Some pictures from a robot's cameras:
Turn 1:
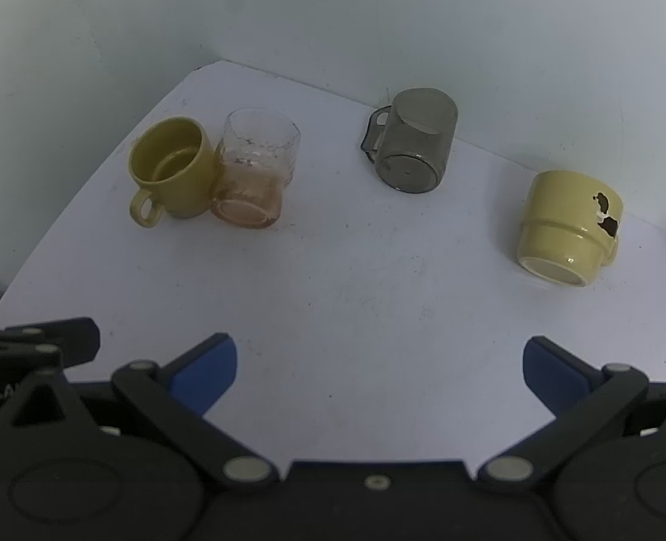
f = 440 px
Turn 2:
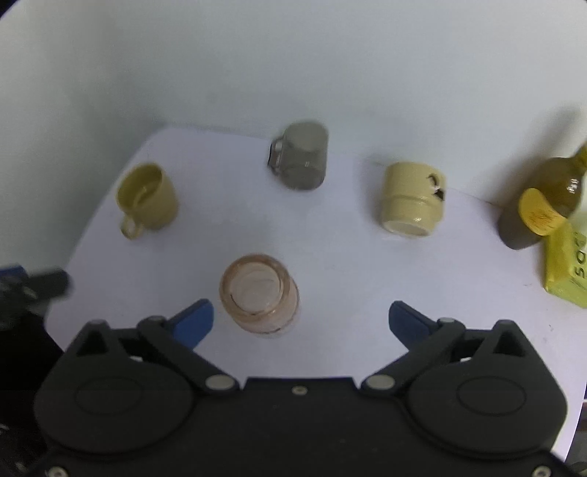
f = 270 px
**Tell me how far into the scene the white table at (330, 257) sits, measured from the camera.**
Approx. 35.6 centimetres.

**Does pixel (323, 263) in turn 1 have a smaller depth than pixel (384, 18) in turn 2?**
No.

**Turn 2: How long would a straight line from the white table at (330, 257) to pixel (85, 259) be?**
Approx. 42.2 centimetres.

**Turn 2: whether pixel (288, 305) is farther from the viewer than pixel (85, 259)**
No.

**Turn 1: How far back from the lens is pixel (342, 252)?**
Approx. 41.6 centimetres.

